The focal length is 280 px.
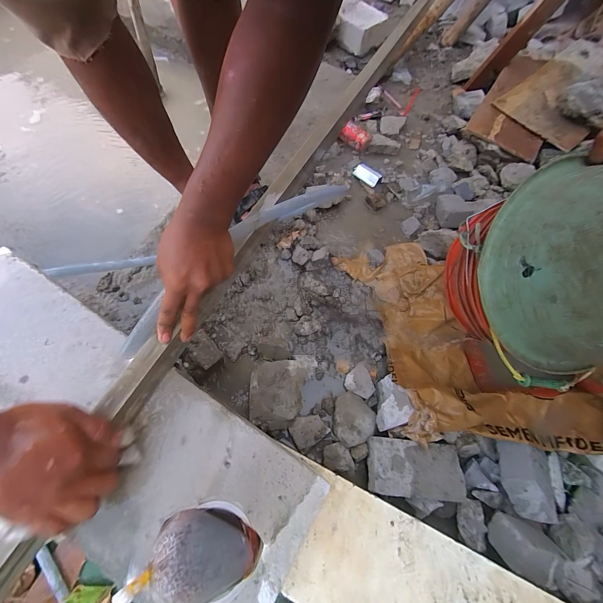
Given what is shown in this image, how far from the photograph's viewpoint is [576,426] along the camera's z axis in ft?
2.018

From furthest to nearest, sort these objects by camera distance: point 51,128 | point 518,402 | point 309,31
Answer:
point 51,128 > point 518,402 > point 309,31

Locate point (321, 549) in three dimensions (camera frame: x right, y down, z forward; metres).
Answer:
(0.029, 0.353, 0.405)

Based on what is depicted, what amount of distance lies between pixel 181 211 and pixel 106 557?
0.378 meters

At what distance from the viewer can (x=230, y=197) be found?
0.325m

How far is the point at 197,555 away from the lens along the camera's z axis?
0.692 feet

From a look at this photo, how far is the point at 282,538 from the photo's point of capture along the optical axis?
323mm

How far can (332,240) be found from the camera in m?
0.834

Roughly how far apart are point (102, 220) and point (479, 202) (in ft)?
3.906

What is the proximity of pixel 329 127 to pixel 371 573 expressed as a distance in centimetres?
74.9

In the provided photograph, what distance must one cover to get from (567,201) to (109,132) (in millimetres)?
1270

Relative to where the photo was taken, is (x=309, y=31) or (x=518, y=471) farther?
(x=518, y=471)

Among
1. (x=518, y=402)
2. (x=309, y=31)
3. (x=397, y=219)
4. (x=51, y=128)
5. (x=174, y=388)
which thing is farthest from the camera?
(x=51, y=128)

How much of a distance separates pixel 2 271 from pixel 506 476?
0.928 metres

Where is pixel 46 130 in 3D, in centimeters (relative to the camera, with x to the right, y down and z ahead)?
(-91.1, -61.2, 101.7)

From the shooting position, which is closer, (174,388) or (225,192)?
(225,192)

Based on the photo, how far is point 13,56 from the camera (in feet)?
3.864

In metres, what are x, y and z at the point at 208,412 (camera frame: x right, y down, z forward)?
(-0.121, 0.143, 0.368)

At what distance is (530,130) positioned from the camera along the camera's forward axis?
104.1cm

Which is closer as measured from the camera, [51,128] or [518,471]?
[518,471]

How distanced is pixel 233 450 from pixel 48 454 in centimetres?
18.0

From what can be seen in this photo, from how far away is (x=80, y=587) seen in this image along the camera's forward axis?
22.11 inches

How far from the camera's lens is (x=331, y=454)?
0.580 metres
